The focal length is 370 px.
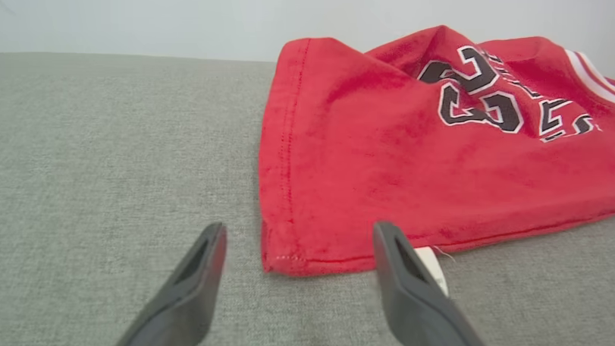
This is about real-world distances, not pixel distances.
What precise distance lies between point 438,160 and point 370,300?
12.4 cm

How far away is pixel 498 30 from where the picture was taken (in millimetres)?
611

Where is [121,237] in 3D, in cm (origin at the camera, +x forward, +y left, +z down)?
(16.7, 8.8, 3.0)

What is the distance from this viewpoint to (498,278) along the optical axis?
178mm

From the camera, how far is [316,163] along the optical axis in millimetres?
206

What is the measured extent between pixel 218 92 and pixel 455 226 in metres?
0.209

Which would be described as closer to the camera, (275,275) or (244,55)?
(275,275)

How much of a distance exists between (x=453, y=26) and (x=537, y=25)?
144 mm

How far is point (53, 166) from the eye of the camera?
201 mm

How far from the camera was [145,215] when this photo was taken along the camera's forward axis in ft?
0.590

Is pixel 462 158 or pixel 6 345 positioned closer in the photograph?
pixel 6 345

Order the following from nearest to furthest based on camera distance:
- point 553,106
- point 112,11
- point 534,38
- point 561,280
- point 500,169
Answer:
point 561,280 < point 500,169 < point 553,106 < point 534,38 < point 112,11

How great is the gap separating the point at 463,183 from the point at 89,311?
21.2 centimetres

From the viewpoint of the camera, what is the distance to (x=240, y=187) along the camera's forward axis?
20.4cm

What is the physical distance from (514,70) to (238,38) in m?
0.365

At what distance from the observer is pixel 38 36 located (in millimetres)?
506

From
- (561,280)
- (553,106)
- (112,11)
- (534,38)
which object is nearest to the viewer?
(561,280)

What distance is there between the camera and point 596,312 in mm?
170

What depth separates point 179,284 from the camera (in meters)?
0.078

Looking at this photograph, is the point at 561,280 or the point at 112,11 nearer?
the point at 561,280

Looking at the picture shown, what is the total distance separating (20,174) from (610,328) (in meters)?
0.310

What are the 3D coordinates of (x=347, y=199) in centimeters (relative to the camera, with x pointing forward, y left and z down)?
(19.4, -2.1, 1.4)

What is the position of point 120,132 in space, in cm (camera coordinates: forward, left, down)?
(23.4, 11.9, -2.6)
